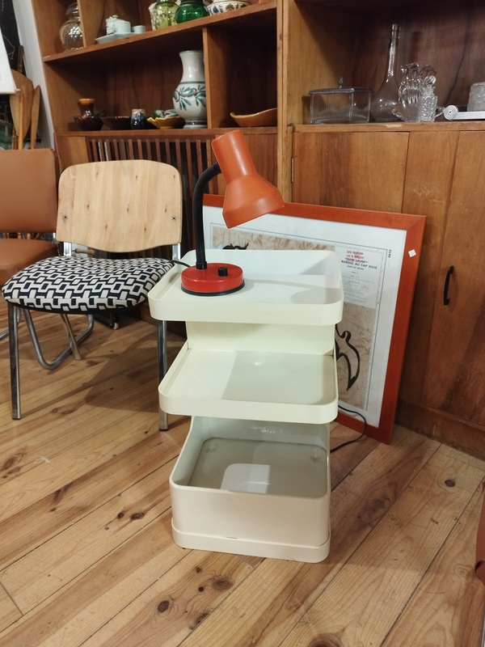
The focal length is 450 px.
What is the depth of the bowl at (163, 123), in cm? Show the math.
Edges: (148, 122), (183, 120)
Real span ≈ 13.8 cm
Apparent span = √((183 − 148)² + (122 − 120)²) = 35 px
Distance from the camera = focal length × real span ÷ apparent span = 450 × 13.8 ÷ 35 = 177.4 cm
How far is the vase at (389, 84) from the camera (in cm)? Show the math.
Edges: (393, 24), (390, 122)
Real span ≈ 27.6 cm
Apparent span = √((393 − 390)² + (122 − 24)²) = 98 px
Distance from the camera = focal length × real span ÷ apparent span = 450 × 27.6 ÷ 98 = 126.7 cm
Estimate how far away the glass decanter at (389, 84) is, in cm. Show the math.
Edges: (392, 24), (391, 122)
Real span ≈ 27.4 cm
Apparent span = √((392 − 391)² + (122 − 24)²) = 98 px
Distance from the camera = focal length × real span ÷ apparent span = 450 × 27.4 ÷ 98 = 125.8 cm
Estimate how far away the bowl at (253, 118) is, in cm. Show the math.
Edges: (230, 116), (277, 111)
Real span ≈ 16.0 cm
Apparent span = √((277 − 230)² + (116 − 111)²) = 47 px
Distance from the camera = focal length × real span ÷ apparent span = 450 × 16.0 ÷ 47 = 153.2 cm
